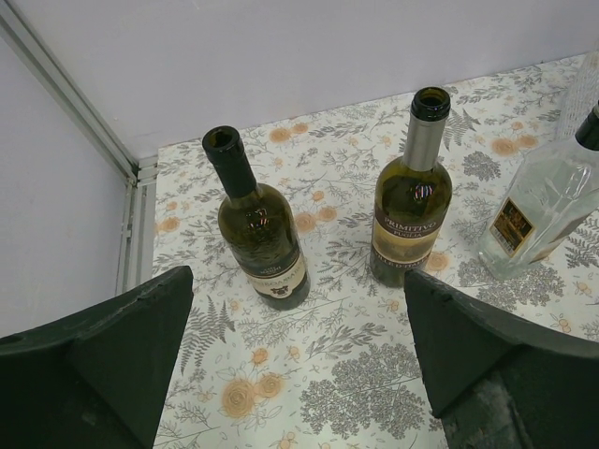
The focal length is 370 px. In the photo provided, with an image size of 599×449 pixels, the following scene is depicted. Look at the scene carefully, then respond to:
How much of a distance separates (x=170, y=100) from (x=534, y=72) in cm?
67.7

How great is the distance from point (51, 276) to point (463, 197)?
586 mm

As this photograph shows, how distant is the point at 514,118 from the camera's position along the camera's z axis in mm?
635

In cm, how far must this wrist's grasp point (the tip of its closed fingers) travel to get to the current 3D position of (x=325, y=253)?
39.6

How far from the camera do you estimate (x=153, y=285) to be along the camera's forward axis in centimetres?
11.5

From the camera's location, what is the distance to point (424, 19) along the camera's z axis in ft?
1.91

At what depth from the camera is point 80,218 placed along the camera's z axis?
54.0 centimetres

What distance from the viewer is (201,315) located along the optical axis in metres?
0.52

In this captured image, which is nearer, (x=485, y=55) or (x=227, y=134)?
(x=227, y=134)

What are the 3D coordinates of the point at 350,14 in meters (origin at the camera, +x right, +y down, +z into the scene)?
(0.076, -0.326, 0.553)

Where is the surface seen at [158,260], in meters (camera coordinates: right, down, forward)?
(-0.224, 0.051, 0.574)

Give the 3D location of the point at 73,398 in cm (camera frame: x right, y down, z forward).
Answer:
(-4.6, 3.4, 7.3)

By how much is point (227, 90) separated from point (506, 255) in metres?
0.50

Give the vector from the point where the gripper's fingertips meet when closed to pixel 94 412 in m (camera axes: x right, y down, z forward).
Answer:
(-0.044, 0.022, -0.069)

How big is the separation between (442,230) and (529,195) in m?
0.18

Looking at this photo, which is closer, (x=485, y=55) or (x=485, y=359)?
(x=485, y=359)

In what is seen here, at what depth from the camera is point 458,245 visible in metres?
0.52

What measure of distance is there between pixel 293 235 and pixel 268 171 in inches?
11.12

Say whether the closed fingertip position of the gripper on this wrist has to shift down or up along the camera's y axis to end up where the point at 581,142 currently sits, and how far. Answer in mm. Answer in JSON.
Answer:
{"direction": "up", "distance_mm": 93}

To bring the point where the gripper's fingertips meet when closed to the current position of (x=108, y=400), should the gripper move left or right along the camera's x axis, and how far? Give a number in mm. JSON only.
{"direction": "left", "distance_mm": 44}

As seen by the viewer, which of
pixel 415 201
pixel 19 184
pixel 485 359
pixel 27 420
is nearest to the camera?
pixel 27 420

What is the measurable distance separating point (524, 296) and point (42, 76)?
726 millimetres

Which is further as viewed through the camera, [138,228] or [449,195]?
[138,228]

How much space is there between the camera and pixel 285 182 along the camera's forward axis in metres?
0.62

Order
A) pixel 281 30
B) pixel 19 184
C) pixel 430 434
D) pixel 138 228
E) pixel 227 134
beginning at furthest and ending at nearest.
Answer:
pixel 138 228 > pixel 281 30 > pixel 19 184 > pixel 430 434 > pixel 227 134

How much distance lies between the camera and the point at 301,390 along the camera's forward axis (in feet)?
1.47

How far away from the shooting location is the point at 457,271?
0.50 metres
